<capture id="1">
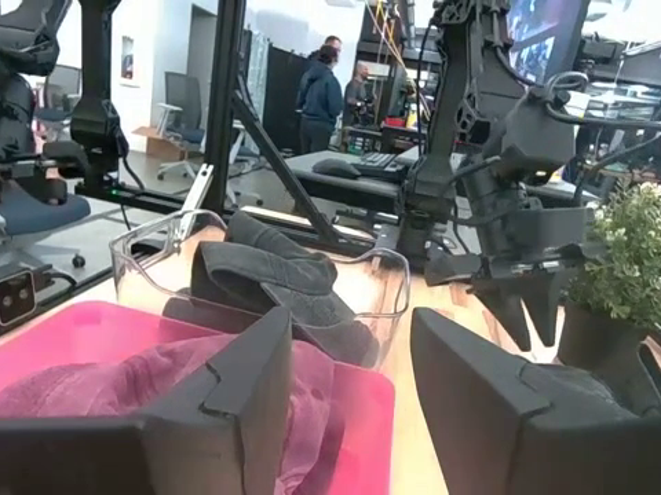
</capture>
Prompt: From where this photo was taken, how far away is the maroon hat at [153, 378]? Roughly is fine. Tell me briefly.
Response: The depth is 27 centimetres.

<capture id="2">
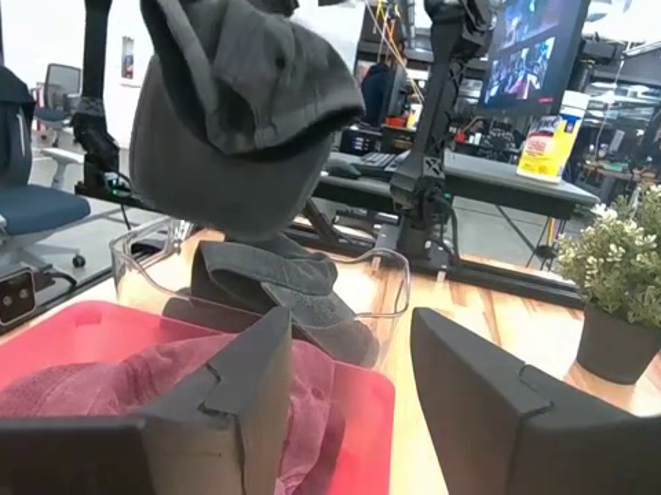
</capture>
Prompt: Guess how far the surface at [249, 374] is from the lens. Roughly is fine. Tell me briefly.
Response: Maybe 7 centimetres.

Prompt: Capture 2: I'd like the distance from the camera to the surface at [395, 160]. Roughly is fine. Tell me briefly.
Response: It's 131 centimetres away.

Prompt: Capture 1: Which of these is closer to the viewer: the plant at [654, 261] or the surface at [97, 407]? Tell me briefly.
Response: The surface at [97, 407].

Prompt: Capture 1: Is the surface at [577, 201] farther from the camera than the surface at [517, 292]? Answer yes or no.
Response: yes

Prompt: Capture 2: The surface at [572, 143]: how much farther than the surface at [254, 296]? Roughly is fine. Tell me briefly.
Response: It's 77 centimetres farther away.

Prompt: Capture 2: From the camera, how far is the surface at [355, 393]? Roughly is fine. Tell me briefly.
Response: The camera is 32 centimetres from the surface at [355, 393].

